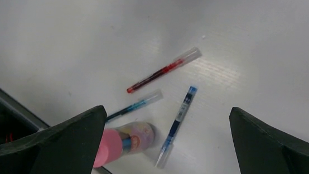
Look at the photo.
**Question:** Which do the jaws come closer to, the jar seen at [122, 141] or the red pen seen at [164, 70]? Tell me briefly.
**Answer:** The nearer one: the jar.

